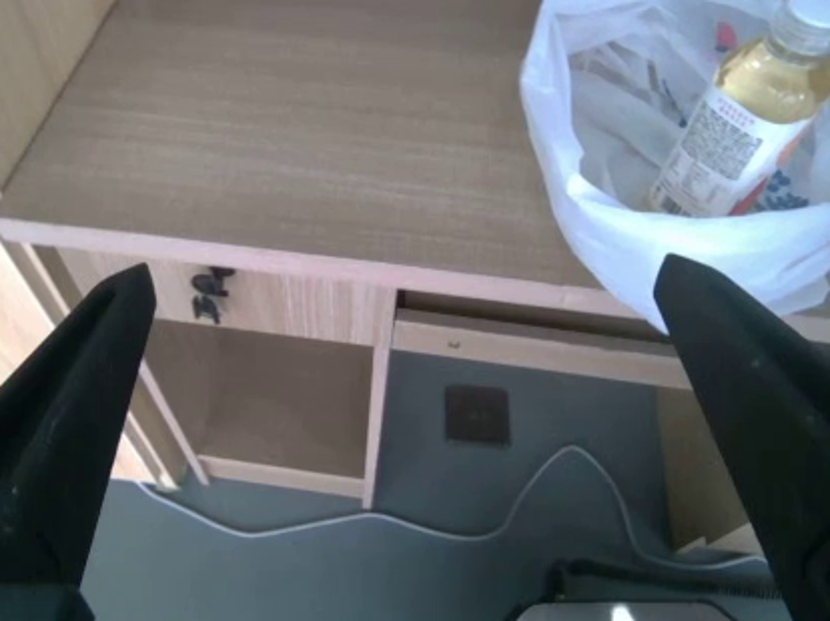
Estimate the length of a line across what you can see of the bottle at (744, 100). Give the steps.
Real size: about 6.0 cm
Edges: (714, 80), (798, 137)
Apparent size = sqrt((798 - 714)^2 + (137 - 80)^2) = 102 px
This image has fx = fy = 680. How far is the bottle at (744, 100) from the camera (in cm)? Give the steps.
Depth = focal length * real size / apparent size = 680 * 6.0 / 102 = 40.0 cm
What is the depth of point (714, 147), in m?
0.426
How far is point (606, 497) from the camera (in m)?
1.074
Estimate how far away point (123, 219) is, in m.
0.495
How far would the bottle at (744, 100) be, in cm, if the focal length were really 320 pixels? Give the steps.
Depth = focal length * real size / apparent size = 320 * 6.0 / 102 = 18.8 cm
